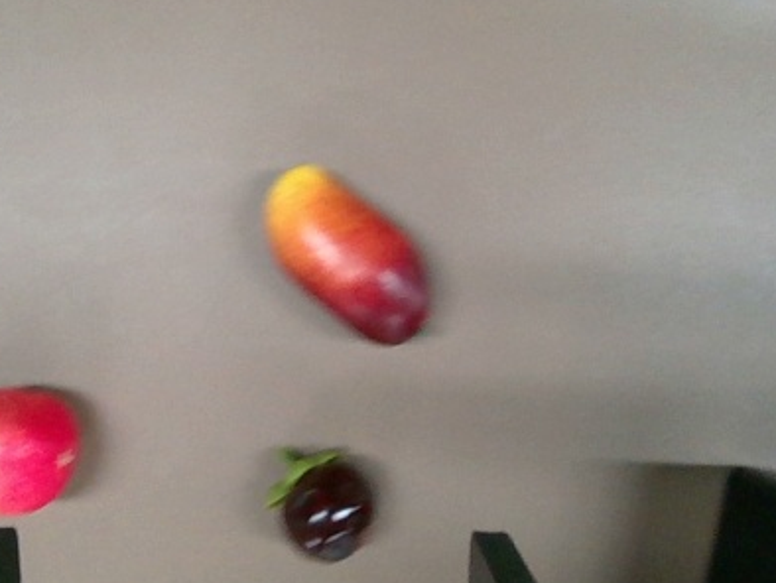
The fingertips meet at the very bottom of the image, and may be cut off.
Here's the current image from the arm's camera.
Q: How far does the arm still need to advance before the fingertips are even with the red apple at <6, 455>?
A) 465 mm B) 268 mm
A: B
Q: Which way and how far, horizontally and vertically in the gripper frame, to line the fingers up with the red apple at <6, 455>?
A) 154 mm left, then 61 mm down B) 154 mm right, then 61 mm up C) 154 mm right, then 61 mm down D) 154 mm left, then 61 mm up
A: A
